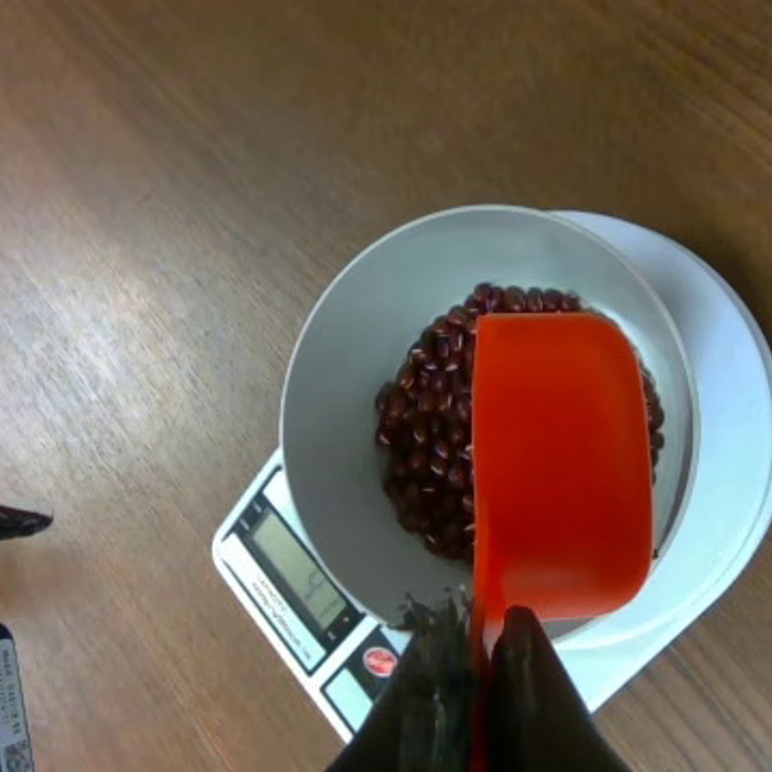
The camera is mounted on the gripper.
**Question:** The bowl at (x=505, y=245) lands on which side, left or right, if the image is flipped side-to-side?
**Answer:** left

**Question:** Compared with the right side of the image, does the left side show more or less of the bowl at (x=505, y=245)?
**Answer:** less

